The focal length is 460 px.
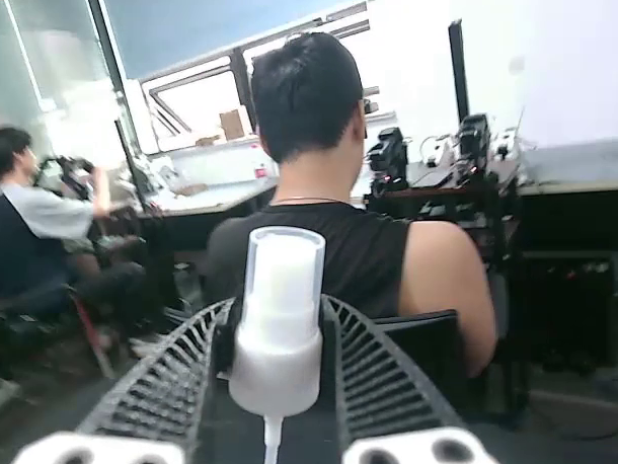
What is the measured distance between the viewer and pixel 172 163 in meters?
2.688

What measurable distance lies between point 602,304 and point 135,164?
2.015 metres

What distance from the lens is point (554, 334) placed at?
1478 mm

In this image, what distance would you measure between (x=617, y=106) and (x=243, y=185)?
5.090 feet

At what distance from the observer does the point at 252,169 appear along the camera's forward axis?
2429 mm

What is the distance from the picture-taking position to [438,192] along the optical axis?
1.141m

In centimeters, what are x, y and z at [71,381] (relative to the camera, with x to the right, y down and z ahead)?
(-94.8, 59.6, 183.1)

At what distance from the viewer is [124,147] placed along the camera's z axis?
91.90 inches

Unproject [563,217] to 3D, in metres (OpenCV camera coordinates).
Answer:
(0.790, -0.046, 1.452)

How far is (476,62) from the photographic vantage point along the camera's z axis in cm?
177.6

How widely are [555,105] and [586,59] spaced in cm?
17.6

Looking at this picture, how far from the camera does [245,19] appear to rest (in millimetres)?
2196

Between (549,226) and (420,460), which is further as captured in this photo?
(549,226)

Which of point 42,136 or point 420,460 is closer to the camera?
point 420,460

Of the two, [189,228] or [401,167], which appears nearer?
[401,167]

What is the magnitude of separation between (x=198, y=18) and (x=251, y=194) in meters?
0.988

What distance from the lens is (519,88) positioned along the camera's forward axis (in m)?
1.740
